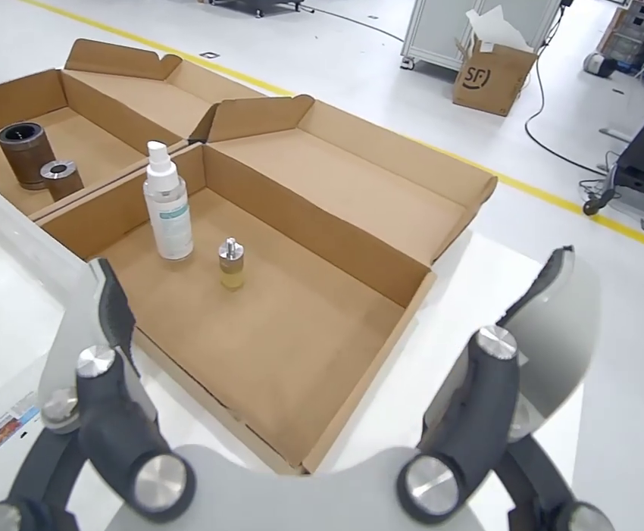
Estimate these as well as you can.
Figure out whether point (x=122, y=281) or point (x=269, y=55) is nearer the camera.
Point (x=122, y=281).
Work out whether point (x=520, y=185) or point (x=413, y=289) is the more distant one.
Point (x=520, y=185).
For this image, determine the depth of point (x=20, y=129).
Around 0.415 m.
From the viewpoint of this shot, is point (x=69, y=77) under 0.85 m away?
Yes.
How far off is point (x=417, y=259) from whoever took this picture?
Around 0.361 m.
